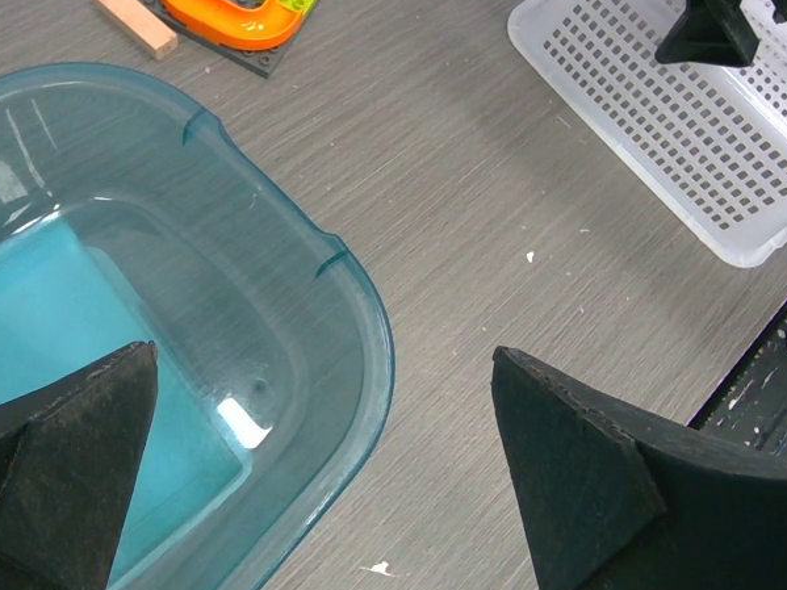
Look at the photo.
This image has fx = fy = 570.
> Would the large container at (129, 238) remain out ahead of the end effector after it moves 90mm forward?
a: Yes
b: No
a
> Does the large container at (129, 238) lie left or right of the jaws?
a: right
b: left
b
